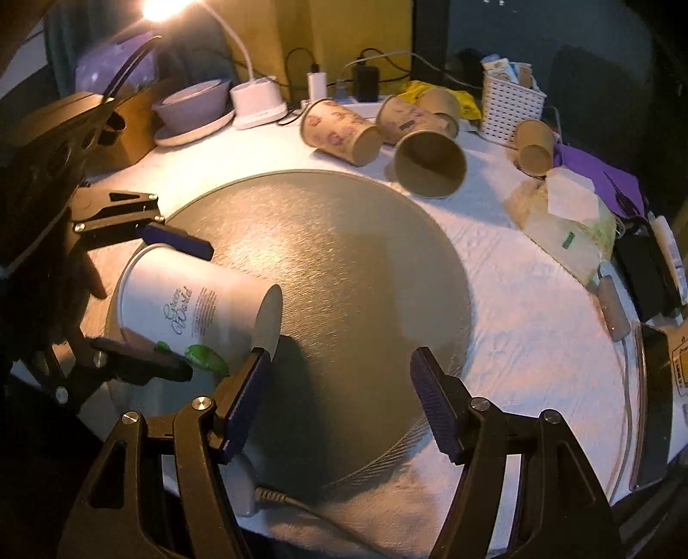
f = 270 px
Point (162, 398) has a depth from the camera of 13.8 centimetres.
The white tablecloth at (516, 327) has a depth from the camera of 16.0 centimetres.
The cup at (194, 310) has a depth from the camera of 11.0 centimetres.
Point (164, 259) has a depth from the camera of 11.9 centimetres.
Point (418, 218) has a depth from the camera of 22.5 centimetres.
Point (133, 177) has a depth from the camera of 32.9 centimetres.
